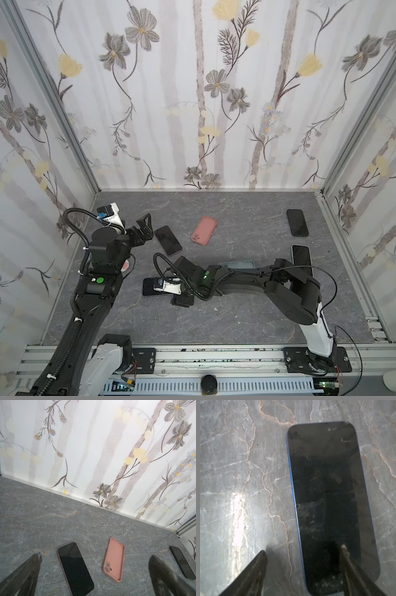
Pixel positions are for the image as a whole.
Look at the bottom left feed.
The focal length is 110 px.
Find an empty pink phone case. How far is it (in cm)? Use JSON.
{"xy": [114, 559], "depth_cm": 42.9}
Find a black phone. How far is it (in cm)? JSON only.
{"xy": [75, 570], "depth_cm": 34.1}
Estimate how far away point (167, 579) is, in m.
0.065
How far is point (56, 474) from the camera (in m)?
0.535
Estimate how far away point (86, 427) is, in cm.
43.2
